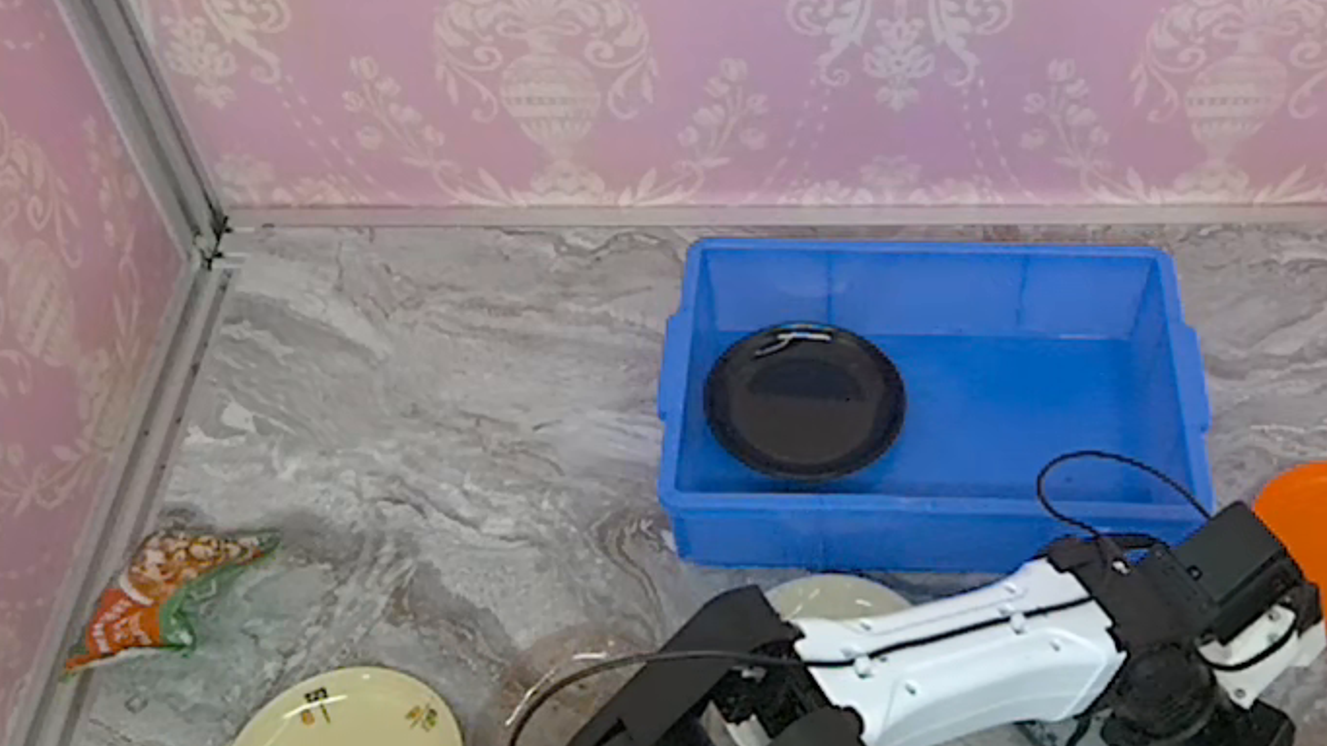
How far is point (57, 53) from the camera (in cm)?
106.7
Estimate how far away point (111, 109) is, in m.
1.140
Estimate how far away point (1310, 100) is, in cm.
117.9
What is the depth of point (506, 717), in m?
0.940
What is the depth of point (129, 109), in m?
1.143
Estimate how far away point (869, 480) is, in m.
1.073
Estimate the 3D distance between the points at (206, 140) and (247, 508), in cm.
34.7
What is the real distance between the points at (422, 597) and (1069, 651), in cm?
52.4
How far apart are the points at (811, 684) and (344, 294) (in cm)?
74.5
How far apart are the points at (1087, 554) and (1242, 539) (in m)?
0.097
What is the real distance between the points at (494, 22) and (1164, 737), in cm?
72.6
